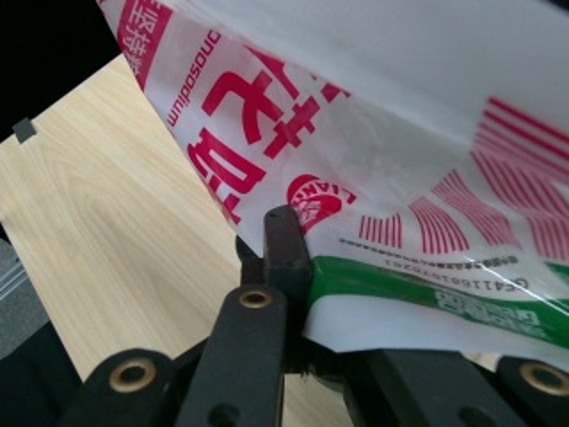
Relative to the camera, the surface at (93, 198) is deeper than the packet near (422, 178) by 9 in.
Relative to the camera, the surface at (32, 342) is deeper than the surface at (187, 289) by 4 in.
Relative to the camera, the surface at (196, 306) is deeper than the surface at (240, 369) by 7 in.
The distance between the lens and the surface at (456, 185) is 3 in.
Measured point to point, the surface at (240, 369) and the surface at (456, 185) are 2 in apart.
